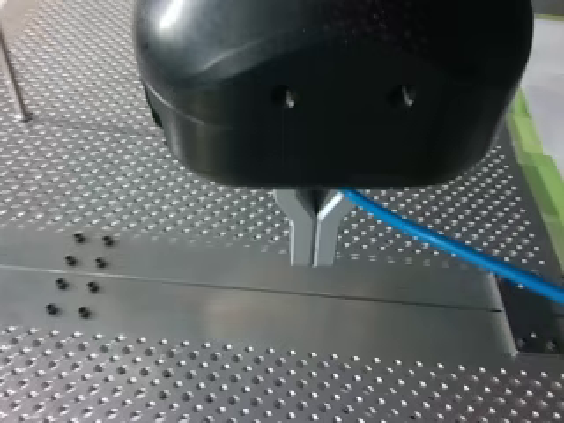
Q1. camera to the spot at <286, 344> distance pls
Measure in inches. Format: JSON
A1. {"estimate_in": 19.8}

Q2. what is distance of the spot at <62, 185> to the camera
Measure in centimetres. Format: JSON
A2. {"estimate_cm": 61.8}

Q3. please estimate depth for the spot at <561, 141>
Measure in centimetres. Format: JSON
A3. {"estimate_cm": 77.2}

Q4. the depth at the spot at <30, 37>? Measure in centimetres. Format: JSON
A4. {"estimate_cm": 82.4}

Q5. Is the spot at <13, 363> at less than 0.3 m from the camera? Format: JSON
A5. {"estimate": false}

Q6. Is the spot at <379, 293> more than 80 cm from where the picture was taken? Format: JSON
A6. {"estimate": false}

